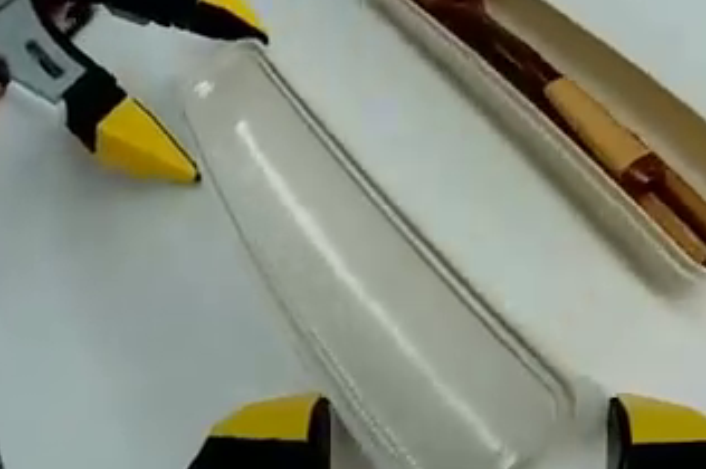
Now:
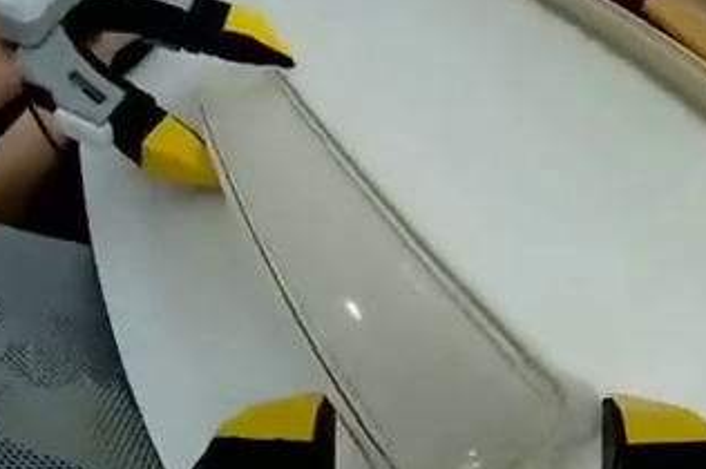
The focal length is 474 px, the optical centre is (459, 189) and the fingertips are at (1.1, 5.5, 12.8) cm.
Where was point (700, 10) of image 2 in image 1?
[612, 100]
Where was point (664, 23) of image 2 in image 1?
[565, 112]
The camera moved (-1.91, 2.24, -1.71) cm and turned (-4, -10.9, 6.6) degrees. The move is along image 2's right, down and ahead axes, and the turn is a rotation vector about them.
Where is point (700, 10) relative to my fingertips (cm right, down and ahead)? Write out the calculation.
In image 1: (612, 100)
Lens distortion: too large to triangulate
Depth ~ 17.5 cm
Right of the camera ~ 10.4 cm
Down from the camera ~ -7.8 cm
From the fingertips = (right, down, depth) - fingertips = (10.4, -7.8, 17.5) - (1.1, 5.5, 12.8) = (9.3, -13.3, 4.7) cm
Would closing now pinch that exact spot? no
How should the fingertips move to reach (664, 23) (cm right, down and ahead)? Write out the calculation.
In image 1: (565, 112)
Lens distortion: too large to triangulate
Depth ~ 17.0 cm
Right of the camera ~ 8.3 cm
Down from the camera ~ -6.7 cm
From the fingertips = (right, down, depth) - fingertips = (8.3, -6.7, 17.0) - (1.1, 5.5, 12.8) = (7.2, -12.2, 4.2) cm
Would closing now pinch that exact spot? no
